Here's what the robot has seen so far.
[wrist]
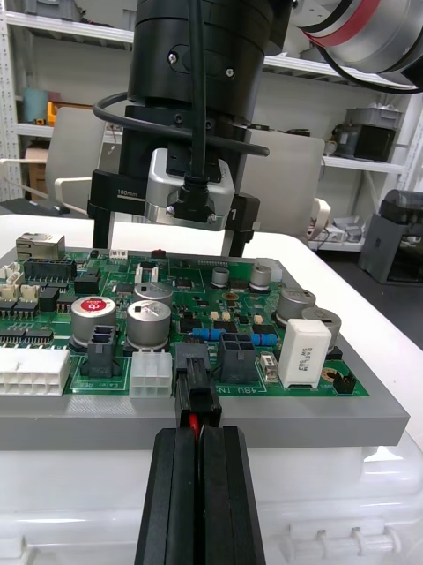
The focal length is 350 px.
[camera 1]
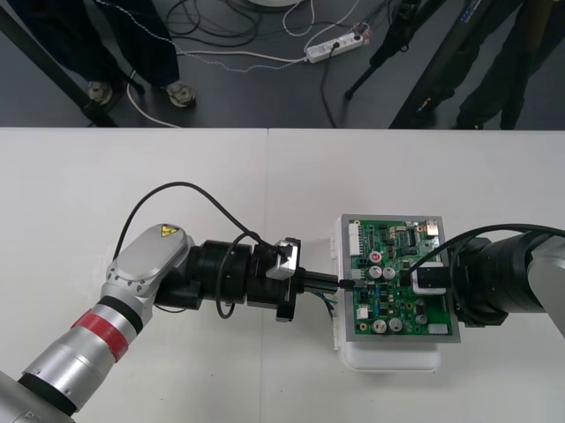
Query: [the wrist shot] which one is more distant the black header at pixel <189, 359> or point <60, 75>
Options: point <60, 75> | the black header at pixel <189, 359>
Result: point <60, 75>
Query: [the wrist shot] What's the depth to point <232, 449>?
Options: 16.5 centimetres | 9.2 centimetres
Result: 9.2 centimetres
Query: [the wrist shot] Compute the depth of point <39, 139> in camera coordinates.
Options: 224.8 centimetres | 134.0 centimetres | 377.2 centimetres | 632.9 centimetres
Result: 224.8 centimetres
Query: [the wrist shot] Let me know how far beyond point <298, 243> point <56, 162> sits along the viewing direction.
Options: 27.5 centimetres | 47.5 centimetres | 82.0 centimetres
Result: 82.0 centimetres
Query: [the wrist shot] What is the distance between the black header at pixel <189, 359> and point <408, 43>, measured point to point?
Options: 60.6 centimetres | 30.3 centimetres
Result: 30.3 centimetres
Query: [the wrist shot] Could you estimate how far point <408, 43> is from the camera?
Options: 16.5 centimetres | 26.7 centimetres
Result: 26.7 centimetres
